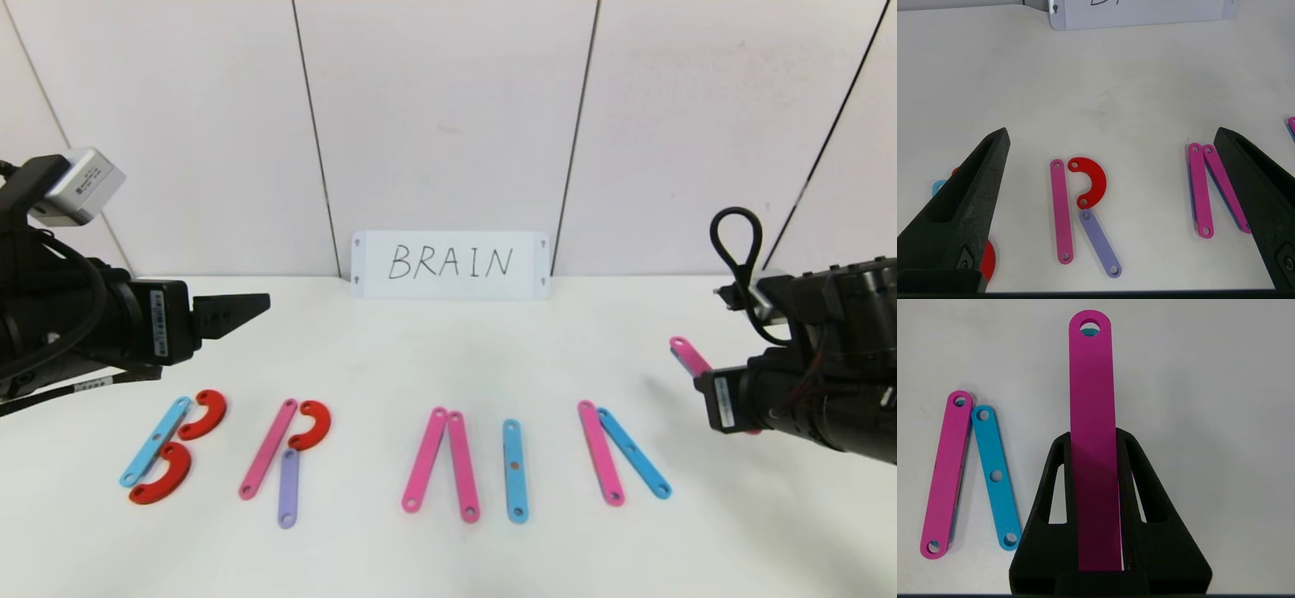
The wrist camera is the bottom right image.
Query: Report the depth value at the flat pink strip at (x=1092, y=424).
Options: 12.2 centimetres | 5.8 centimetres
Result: 12.2 centimetres
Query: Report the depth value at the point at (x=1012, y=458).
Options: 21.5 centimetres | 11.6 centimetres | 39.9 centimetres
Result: 21.5 centimetres
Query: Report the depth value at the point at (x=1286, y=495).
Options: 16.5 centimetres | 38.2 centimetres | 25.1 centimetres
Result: 25.1 centimetres
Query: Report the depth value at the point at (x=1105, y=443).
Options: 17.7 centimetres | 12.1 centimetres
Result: 12.1 centimetres
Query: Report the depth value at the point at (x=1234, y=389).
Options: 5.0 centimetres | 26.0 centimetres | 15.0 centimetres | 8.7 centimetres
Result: 26.0 centimetres
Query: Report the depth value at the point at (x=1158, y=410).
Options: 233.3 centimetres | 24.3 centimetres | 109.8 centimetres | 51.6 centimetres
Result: 24.3 centimetres
